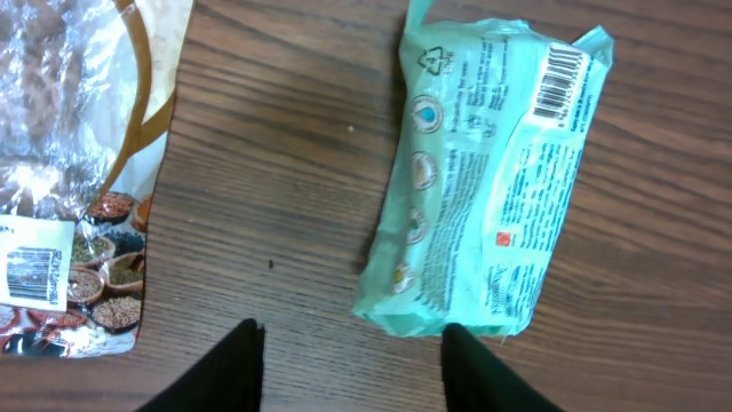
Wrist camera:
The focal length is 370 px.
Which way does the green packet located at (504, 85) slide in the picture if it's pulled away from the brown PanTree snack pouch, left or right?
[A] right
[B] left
[A]
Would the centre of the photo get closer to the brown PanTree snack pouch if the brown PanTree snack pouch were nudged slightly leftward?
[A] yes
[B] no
[B]
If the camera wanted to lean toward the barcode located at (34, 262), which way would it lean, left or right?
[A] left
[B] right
[A]
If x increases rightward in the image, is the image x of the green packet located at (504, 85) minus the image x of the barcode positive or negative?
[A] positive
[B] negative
[A]
